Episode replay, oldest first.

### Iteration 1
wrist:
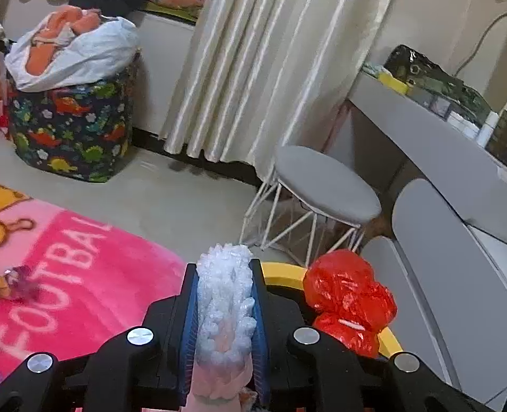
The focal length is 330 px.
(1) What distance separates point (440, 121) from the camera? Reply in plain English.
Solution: It's about 718 mm away.
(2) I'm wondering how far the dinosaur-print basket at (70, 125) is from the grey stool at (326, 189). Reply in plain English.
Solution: Best guess: 846 mm.
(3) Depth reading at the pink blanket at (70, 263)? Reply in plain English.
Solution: I'd estimate 291 mm.

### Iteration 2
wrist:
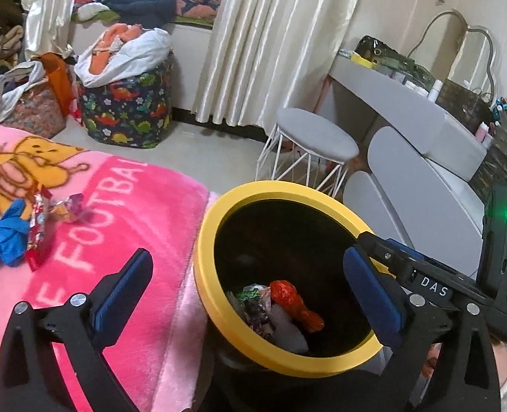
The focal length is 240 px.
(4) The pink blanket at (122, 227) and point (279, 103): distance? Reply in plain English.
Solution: Just about 1202 mm.
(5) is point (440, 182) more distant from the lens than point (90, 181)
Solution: Yes
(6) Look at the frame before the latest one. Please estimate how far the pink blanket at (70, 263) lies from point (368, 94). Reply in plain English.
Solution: Straight line: 1190 mm.
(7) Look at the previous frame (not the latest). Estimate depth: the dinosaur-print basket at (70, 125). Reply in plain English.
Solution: The depth is 956 mm.
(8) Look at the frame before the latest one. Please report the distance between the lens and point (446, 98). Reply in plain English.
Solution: It's 1087 mm away.
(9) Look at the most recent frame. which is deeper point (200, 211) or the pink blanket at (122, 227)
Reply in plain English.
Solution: Point (200, 211) is farther.
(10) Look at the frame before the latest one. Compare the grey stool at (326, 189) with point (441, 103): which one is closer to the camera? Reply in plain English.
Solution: The closer one is the grey stool at (326, 189).
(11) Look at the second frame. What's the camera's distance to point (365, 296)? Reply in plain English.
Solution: I'd say 87 mm.
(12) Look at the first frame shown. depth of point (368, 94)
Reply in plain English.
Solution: Roughly 1168 mm.
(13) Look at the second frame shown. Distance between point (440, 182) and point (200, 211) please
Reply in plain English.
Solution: About 541 mm apart.
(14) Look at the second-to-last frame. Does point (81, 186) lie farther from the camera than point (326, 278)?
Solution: Yes
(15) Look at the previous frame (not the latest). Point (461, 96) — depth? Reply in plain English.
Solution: Depth: 1107 mm.
